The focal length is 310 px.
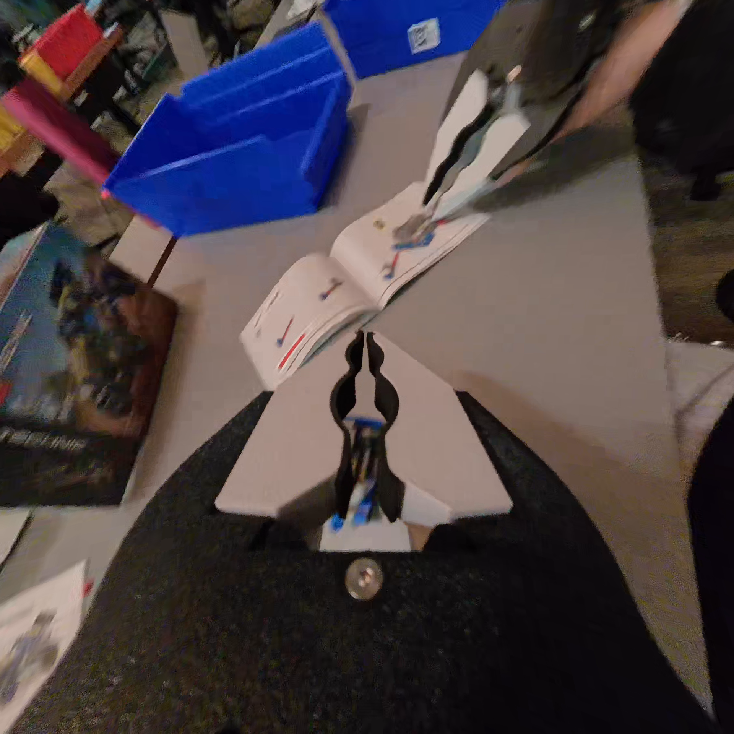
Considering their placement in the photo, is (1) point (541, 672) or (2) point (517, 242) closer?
(1) point (541, 672)

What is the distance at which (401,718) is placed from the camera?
0.123 ft

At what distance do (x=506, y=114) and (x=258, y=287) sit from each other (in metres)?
0.288

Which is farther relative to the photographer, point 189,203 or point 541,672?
point 189,203

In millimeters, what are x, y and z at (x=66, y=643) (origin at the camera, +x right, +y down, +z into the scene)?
(-260, 240, 267)

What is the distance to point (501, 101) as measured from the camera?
0.237 m

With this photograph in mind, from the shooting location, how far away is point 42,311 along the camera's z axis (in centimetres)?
27.4

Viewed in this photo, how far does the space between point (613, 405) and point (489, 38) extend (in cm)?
26.8

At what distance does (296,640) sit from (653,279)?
0.289m

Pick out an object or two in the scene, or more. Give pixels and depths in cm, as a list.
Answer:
- open instruction booklet (357, 270): 30.9 cm
- dark printed box (71, 357): 28.4 cm
- grey table (536, 297): 24.0 cm
- blue bin (238, 159): 32.1 cm

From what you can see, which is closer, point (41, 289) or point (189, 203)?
point (41, 289)

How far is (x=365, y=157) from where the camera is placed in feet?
1.301

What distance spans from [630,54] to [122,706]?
1.148 feet

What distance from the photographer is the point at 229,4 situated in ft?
11.323

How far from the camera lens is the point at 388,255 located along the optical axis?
29.9 cm

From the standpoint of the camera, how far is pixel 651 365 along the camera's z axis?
0.196 metres

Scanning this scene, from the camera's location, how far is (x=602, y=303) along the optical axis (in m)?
0.221

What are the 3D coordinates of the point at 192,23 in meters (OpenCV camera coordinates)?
(-1.334, -2.622, 2.348)
